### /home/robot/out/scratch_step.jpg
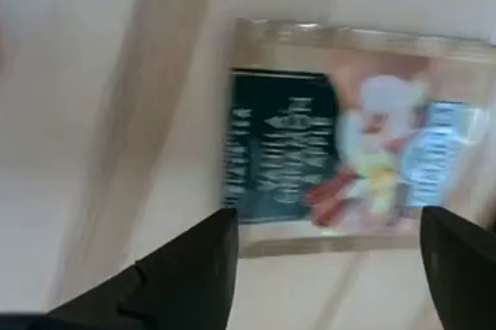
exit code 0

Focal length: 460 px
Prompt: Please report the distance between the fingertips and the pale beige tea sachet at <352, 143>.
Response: 3 centimeters

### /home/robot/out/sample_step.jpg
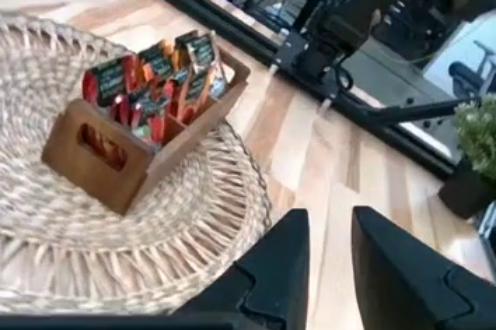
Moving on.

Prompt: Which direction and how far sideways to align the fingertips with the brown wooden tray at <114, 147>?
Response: left by 14 centimeters

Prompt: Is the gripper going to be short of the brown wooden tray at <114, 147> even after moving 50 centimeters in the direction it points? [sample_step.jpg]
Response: no

